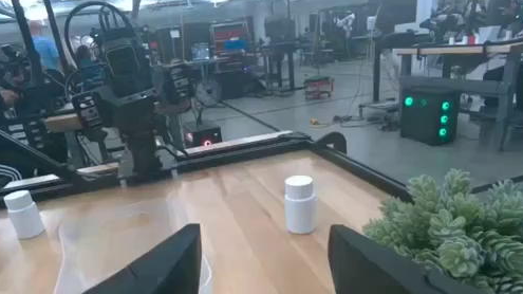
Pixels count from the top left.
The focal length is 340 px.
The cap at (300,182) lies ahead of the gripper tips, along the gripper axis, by 13 inches.
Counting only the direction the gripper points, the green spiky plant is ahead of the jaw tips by 3 inches.
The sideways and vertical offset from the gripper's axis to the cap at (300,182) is 3 inches right and 4 inches down.
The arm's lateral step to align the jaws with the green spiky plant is 5 inches right.
